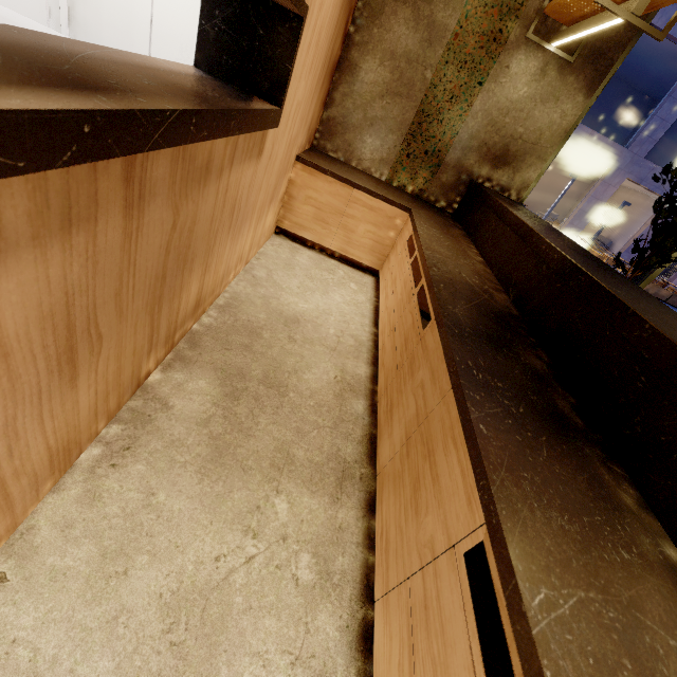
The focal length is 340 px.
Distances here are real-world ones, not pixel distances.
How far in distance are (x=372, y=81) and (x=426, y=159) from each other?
93cm

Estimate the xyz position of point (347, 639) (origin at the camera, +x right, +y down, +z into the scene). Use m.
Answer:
(0.03, 1.05, 1.18)

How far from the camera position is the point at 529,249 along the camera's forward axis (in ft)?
7.32

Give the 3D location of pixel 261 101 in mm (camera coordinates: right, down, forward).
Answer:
(-410, -1270, 1810)

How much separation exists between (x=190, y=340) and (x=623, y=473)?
6.72ft

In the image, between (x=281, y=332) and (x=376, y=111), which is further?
(x=376, y=111)

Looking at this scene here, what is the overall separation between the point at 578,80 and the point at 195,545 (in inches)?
186

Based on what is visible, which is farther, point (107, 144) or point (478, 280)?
point (478, 280)

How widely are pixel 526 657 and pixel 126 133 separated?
1349 millimetres

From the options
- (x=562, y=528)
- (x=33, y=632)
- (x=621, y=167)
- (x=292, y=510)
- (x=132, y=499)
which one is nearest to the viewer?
(x=562, y=528)

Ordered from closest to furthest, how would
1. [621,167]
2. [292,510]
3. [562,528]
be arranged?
[562,528]
[292,510]
[621,167]

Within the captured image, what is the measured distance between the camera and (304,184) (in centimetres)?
326

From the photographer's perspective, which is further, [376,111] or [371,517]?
[376,111]

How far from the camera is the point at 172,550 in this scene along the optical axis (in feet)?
3.86

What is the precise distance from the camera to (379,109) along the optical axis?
353 cm

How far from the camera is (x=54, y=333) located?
882 millimetres

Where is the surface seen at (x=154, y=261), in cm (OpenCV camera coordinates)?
(-68, -29, 126)

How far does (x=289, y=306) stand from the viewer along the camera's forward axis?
2.63 metres

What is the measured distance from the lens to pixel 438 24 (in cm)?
312

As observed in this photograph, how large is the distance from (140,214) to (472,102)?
367cm

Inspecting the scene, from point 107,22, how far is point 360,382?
430 cm

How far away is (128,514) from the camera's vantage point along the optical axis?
1.21 metres

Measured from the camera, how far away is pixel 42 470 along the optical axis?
108 centimetres
